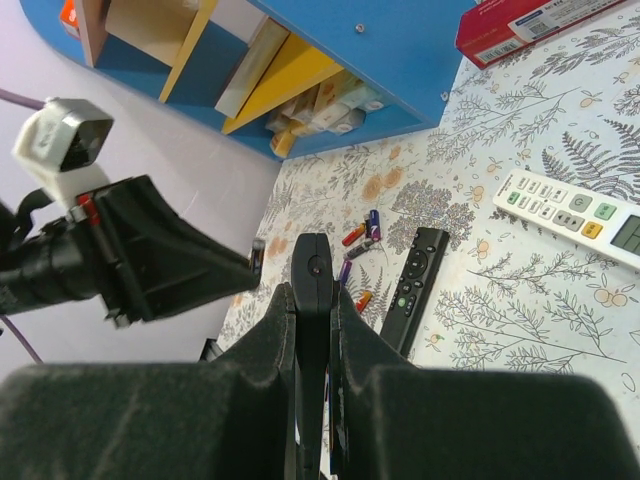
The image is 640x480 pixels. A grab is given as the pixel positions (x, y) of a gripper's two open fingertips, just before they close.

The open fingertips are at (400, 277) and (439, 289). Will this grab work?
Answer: Yes

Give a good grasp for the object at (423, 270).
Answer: [[394, 268], [450, 290]]

